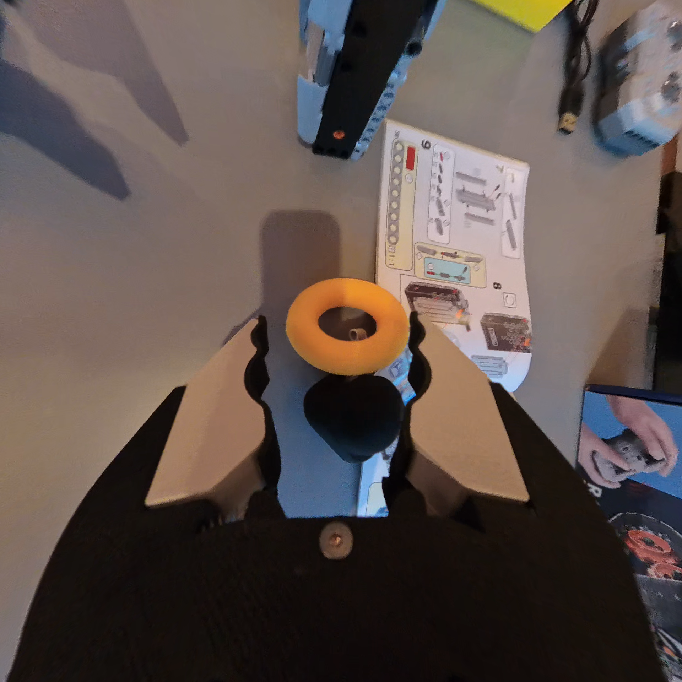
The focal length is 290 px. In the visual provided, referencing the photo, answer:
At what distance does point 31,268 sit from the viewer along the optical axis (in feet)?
0.465

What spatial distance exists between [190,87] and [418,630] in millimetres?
241

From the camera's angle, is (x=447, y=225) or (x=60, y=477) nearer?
(x=60, y=477)

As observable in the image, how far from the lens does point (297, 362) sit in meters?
0.180

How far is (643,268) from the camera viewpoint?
27.2cm

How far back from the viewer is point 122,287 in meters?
0.153

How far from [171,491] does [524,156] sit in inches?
12.15

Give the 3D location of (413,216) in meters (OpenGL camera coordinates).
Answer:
(0.051, 0.087, -0.200)

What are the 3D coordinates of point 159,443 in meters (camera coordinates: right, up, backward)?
(-0.046, -0.026, -0.072)

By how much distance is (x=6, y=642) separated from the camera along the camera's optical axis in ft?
0.458

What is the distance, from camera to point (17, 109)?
140 millimetres

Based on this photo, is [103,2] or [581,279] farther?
[581,279]

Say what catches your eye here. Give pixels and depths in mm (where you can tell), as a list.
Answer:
- grey controller [642,85]: 221 mm
- ring [347,358]
- cable [570,111]
- knob [354,417]: 140 mm

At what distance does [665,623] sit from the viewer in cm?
18.2

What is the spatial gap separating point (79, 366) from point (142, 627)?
154 millimetres

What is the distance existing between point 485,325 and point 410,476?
6.38 inches

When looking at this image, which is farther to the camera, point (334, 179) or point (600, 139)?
point (600, 139)

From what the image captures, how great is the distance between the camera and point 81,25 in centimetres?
14.7
